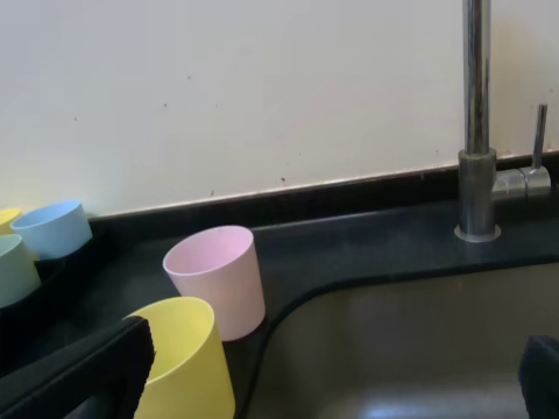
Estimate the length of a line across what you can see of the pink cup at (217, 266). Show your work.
Actual size ≈ 10.2 cm
Edge pixels: (197, 232), (254, 328)
Size in pixels = √((254 - 197)² + (328 - 232)²) = 112 px
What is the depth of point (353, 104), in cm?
47.0
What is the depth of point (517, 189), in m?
0.39
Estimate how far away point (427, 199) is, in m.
0.51
